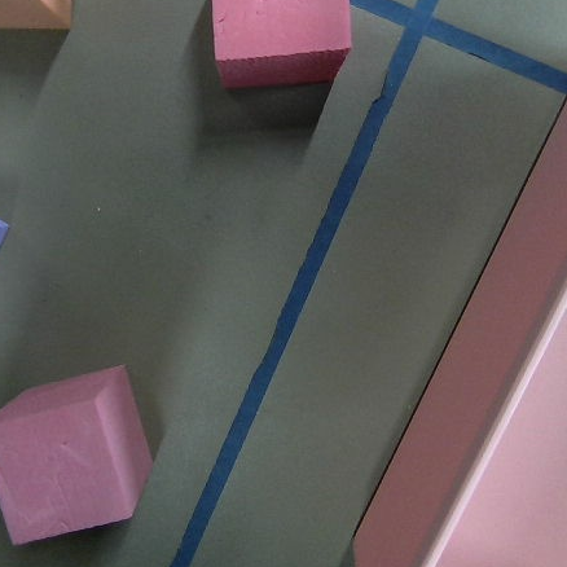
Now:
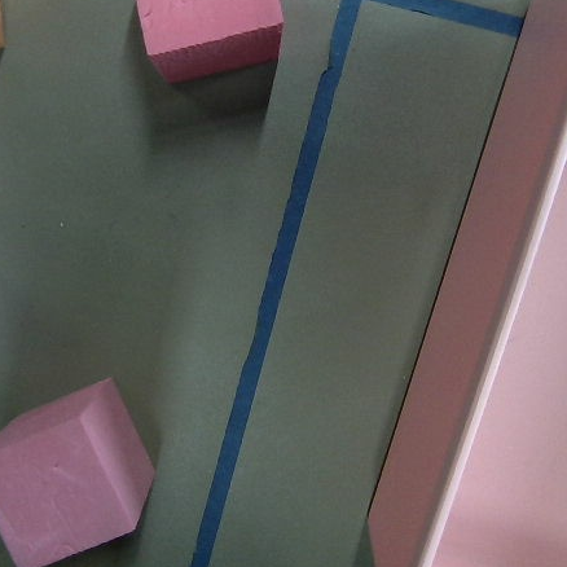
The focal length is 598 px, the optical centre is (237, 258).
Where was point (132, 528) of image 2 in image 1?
[128, 516]
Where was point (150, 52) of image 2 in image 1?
[218, 57]
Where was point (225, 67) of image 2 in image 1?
[282, 81]
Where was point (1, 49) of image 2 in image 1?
[66, 31]
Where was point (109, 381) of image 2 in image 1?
[122, 368]
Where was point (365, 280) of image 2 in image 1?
[386, 306]
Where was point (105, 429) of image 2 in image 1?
[115, 414]
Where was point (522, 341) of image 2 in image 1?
[528, 388]
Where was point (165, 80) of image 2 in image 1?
[221, 85]
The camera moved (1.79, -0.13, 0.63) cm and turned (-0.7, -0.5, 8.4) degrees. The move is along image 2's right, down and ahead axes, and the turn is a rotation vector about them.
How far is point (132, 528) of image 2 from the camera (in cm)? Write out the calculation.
In image 1: (128, 516)
Lens distortion: small
With the camera's turn undone = (128, 516) rotated by (0.7, 0.5, -8.4) degrees = (172, 520)
Shift in x = 172 − 132 = 40 px
Pixels from centre = 172 − 237 = -65 px
Depth = (focal length × move right − pixels from centre × move ahead) / shift = (598 × 1.79 − (-65) × 0.63) / 40 = (1070.42 − (-40.95)) / 40 = 1111.37 / 40 = 27.8 cm
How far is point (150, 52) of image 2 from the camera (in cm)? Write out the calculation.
In image 1: (218, 57)
Lens distortion: small
With the camera's turn undone = (218, 57) rotated by (0.7, 0.5, -8.4) degrees = (193, 54)
Shift in x = 193 − 150 = 43 px
Pixels from centre = 193 − 237 = -44 px
Depth = (focal length × move right − pixels from centre × move ahead) / shift = (598 × 1.79 − (-44) × 0.63) / 43 = (1070.42 − (-27.72)) / 43 = 1098.14 / 43 = 25.5 cm
